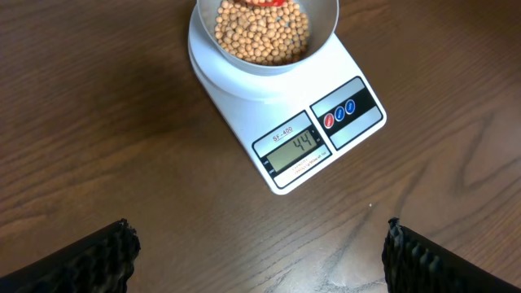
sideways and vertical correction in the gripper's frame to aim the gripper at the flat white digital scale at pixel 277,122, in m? right by 0.015 metres, down by 0.024 metres
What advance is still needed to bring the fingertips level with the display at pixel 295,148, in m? 0.171 metres
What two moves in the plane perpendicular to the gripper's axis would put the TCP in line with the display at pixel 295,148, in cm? right by 3.3 centimetres, down by 4.8 centimetres
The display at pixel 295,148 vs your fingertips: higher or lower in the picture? higher
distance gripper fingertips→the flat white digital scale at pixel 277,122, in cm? 18.3 centimetres
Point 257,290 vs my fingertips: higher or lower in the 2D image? lower
